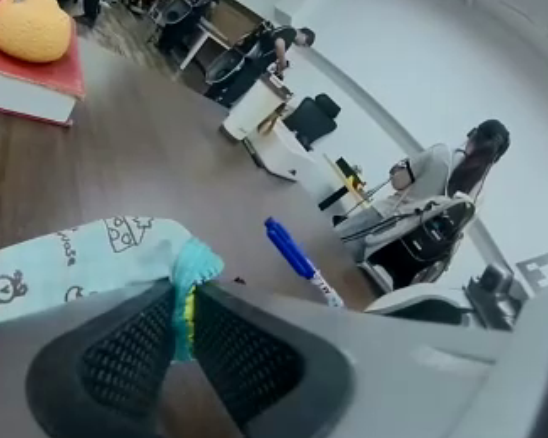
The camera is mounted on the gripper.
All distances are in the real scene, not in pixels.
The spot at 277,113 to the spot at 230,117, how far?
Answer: 0.120 meters
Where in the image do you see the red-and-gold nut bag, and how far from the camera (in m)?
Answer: not found
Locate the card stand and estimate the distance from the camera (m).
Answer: not in frame
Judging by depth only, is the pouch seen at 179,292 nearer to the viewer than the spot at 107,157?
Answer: yes
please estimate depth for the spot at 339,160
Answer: 2.565 meters
